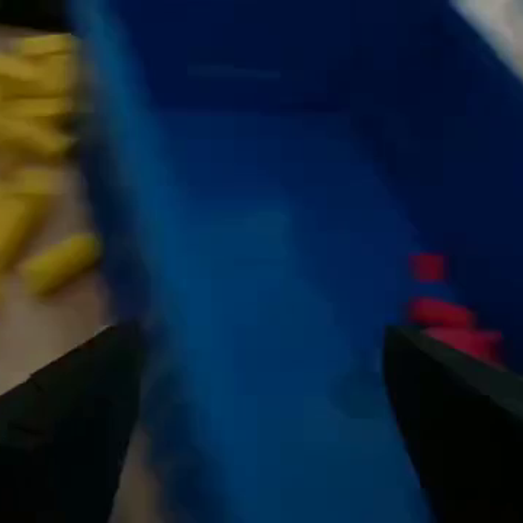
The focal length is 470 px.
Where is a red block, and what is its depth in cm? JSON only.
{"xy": [435, 313], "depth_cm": 50.5}
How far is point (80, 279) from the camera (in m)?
0.427
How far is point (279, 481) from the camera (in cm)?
37.3
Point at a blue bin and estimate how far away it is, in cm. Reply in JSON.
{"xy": [321, 140], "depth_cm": 63.6}
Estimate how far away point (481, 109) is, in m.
0.522
